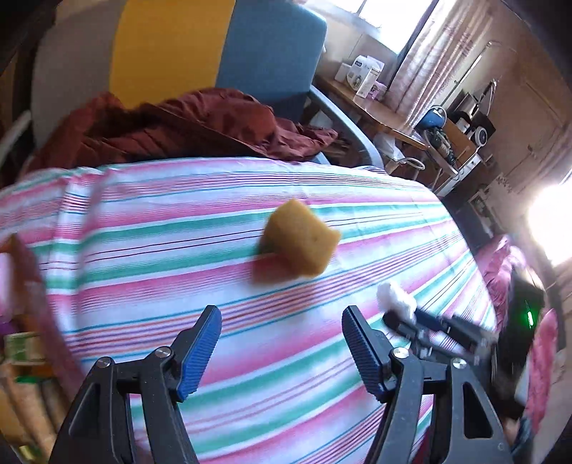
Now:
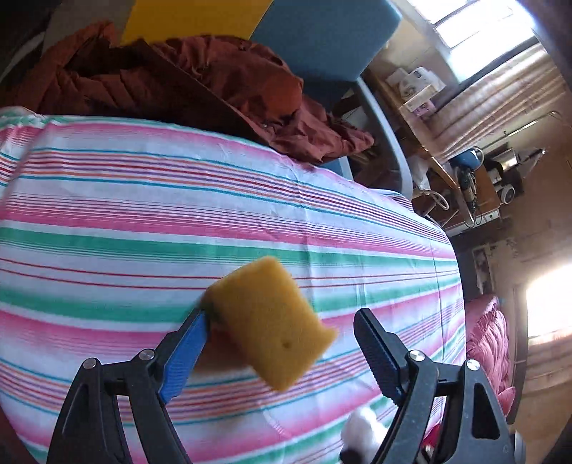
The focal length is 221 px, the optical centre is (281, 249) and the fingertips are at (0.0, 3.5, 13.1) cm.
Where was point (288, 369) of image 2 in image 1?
[320, 253]
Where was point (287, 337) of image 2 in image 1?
[314, 235]
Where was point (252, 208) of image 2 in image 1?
[270, 191]
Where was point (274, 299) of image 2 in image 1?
[301, 219]
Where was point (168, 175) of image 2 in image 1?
[215, 183]
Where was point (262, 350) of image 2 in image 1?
[302, 245]
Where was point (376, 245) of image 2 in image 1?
[360, 199]
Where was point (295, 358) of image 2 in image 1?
[322, 246]
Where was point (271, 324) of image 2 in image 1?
[303, 232]
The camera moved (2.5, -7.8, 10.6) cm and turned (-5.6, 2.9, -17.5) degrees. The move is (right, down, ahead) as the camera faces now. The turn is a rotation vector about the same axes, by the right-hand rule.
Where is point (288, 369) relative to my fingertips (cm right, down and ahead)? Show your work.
In image 1: (320, 253)
Lens distortion: too large to triangulate
Estimated depth ~ 11.9 cm
Right of the camera ~ 0.4 cm
Down from the camera ~ 7.3 cm
From the fingertips = (right, down, depth) - fingertips = (0.4, 7.3, 11.9) - (0.0, 3.5, 13.1) = (0.4, 3.8, -1.2) cm
Between the fingers? no
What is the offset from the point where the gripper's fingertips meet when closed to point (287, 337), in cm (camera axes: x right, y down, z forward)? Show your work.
In image 1: (314, 235)
Lens distortion: small
With the camera's turn undone = (314, 235) rotated by (5.6, -2.9, 17.5) degrees = (309, 223)
Shift in y = 223 - 337 = -114 px
Pixels from centre = 223 - 249 = -26 px
Depth = (focal length * move down - pixels from centre * move ahead) / shift = (221 * (-7.8) - (-26) * 10.6) / (-114) = (-1723.8 - (-275.6)) / (-114) = -1448.2 / (-114) = 12.7 cm
Right of the camera ~ 0.4 cm
Down from the camera ~ 5.4 cm
From the fingertips = (right, down, depth) - fingertips = (0.4, 5.4, 12.7) - (0.0, 3.5, 13.1) = (0.4, 1.9, -0.4) cm
Between the fingers? maybe
